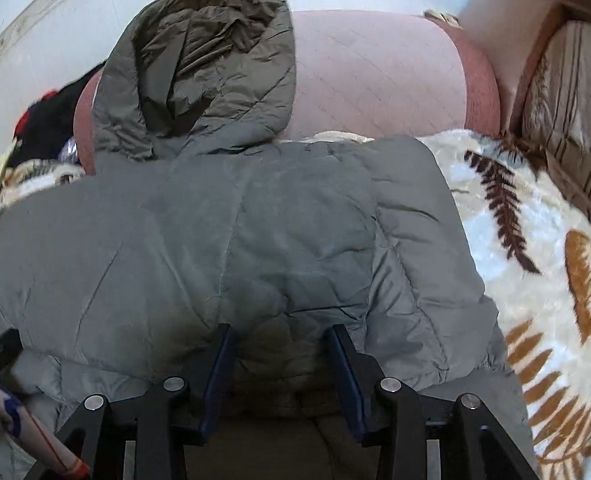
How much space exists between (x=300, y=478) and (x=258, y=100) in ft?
1.07

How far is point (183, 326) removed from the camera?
11.2 centimetres

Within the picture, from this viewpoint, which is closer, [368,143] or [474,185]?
[368,143]

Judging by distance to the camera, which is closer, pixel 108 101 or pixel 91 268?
pixel 91 268

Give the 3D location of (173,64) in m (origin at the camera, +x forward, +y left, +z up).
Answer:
(0.277, 0.152, 0.230)

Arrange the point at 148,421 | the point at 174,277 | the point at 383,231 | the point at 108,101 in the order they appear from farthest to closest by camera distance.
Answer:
1. the point at 108,101
2. the point at 383,231
3. the point at 174,277
4. the point at 148,421

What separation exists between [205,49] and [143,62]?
8.3 cm

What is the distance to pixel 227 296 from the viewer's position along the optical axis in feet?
0.39

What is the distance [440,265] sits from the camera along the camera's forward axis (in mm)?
132

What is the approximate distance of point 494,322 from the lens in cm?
11.5

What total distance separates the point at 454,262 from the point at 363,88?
313 mm

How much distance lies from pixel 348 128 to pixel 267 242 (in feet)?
1.05

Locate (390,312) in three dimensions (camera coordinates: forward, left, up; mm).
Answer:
(116, -43, -32)

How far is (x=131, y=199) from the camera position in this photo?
0.16 m

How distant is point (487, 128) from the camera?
0.36 metres

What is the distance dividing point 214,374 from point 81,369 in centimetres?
9.4

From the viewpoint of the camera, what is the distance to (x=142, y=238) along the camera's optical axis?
5.41 inches

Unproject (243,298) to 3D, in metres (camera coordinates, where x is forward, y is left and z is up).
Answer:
(0.119, 0.023, -0.026)

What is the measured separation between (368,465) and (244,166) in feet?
0.57

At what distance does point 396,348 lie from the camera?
10.9cm

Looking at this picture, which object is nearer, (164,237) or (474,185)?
(164,237)

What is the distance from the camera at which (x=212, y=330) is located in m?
0.11

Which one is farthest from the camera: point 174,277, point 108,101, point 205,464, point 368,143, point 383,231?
point 108,101
